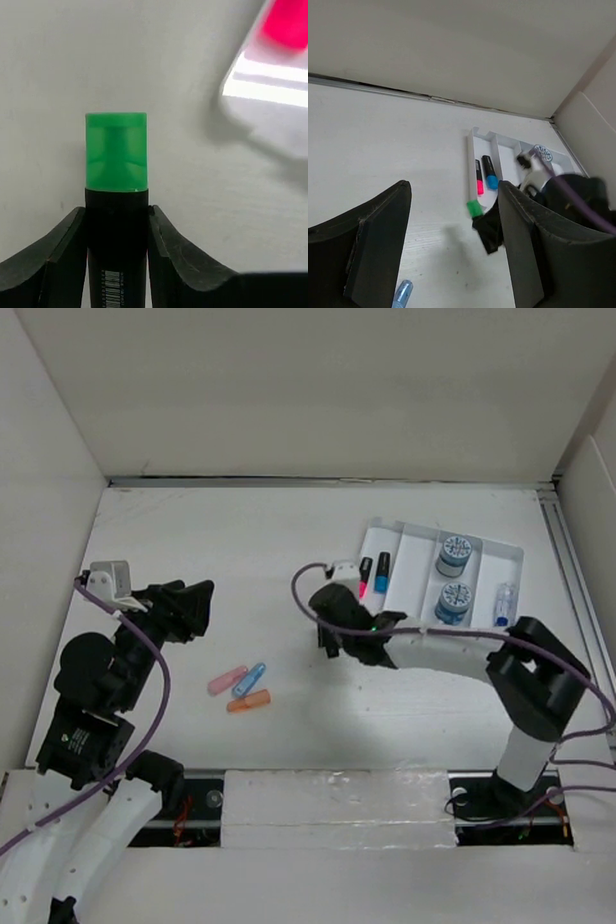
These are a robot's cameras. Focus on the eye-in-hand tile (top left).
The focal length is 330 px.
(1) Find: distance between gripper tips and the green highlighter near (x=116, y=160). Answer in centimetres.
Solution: 3.0 cm
